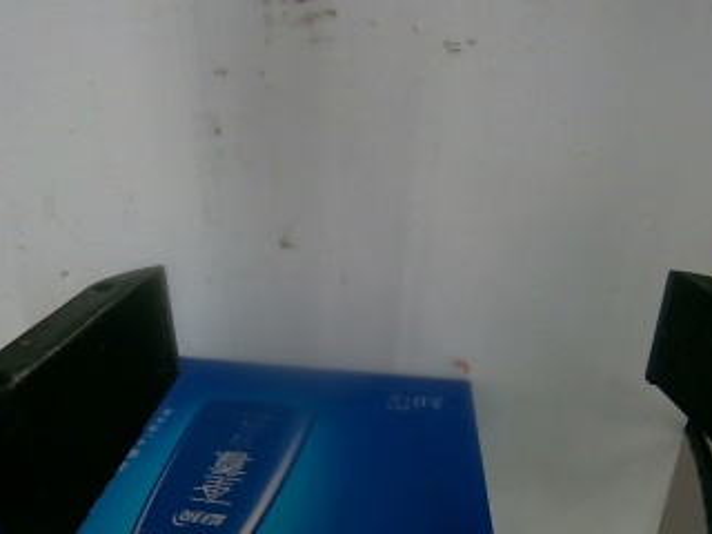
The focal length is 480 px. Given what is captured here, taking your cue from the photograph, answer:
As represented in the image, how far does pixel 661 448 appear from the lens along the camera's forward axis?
307mm

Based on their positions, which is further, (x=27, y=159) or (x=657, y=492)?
(x=657, y=492)

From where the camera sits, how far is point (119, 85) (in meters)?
0.273

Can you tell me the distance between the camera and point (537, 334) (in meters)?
0.291

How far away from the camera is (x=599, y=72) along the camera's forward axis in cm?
24.0

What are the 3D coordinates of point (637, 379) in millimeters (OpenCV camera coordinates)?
(173, 69, 293)

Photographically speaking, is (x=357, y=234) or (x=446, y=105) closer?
(x=446, y=105)

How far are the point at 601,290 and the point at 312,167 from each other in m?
0.182

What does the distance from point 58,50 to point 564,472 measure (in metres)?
0.407

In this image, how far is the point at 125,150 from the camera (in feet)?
0.937

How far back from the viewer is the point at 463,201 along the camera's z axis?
10.64 inches

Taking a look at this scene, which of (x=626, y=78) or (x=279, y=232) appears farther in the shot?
(x=279, y=232)

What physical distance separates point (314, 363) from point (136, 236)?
0.139m

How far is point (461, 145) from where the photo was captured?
260 mm

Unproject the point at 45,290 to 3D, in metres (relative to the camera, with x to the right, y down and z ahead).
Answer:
(-0.210, 0.016, 0.325)

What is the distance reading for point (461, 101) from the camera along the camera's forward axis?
0.253 meters

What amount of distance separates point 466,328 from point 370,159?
118mm
